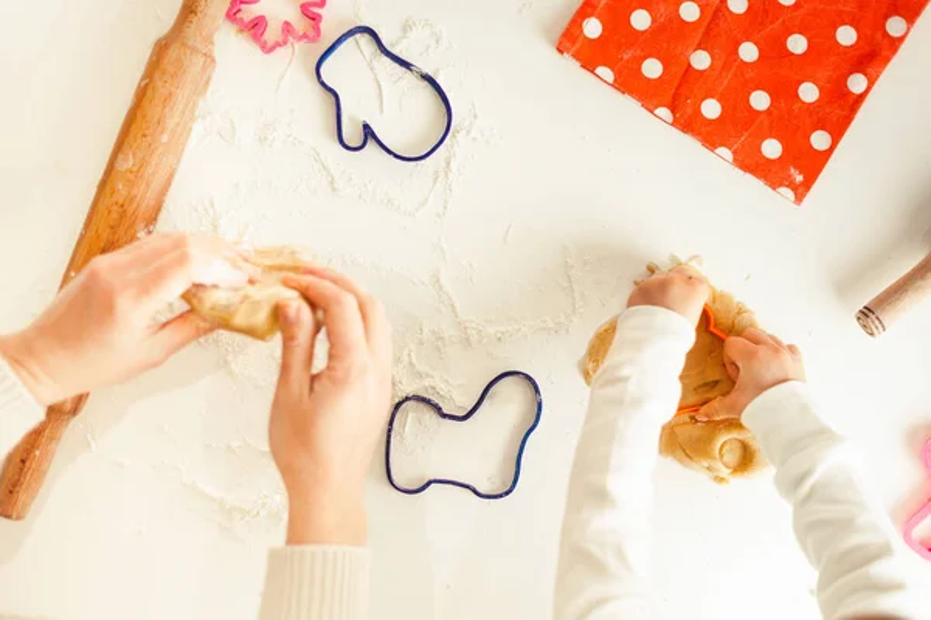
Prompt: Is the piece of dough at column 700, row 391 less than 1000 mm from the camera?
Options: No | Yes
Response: Yes

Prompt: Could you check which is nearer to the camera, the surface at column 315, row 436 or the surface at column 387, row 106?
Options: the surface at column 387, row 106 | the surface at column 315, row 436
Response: the surface at column 315, row 436

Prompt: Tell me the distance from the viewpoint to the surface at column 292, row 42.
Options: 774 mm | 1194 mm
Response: 774 mm

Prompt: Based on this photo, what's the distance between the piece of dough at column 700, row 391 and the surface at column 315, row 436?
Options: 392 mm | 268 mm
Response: 268 mm

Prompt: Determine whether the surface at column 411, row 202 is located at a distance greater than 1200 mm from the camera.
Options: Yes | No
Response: No

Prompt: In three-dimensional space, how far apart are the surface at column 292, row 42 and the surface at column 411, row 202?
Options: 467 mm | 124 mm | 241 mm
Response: 124 mm

